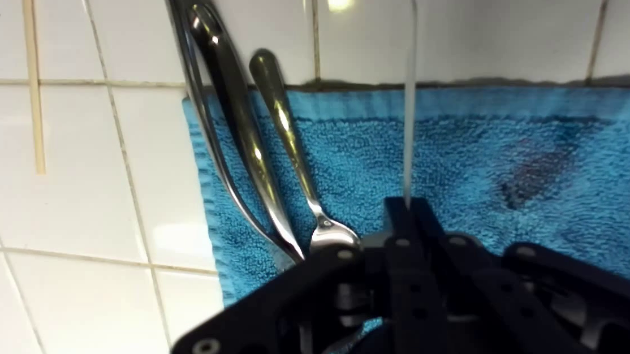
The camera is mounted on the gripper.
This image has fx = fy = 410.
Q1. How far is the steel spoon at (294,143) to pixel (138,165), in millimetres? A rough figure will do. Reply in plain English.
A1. The distance is about 95 millimeters.

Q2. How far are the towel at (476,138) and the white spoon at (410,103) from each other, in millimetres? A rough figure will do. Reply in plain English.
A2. 31 millimeters or so.

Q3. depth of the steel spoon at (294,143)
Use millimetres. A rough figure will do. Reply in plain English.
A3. Roughly 193 millimeters from the viewpoint.

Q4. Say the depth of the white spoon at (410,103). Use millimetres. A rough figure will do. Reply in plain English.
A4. Approximately 177 millimeters.

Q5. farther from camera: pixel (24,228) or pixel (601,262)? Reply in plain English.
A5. Pixel (24,228) is further.

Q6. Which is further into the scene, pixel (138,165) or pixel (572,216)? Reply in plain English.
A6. Pixel (138,165) sits farther back.

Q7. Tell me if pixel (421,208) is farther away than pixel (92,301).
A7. no

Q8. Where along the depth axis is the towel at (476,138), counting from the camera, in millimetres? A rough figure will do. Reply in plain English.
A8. 173 millimeters or so.

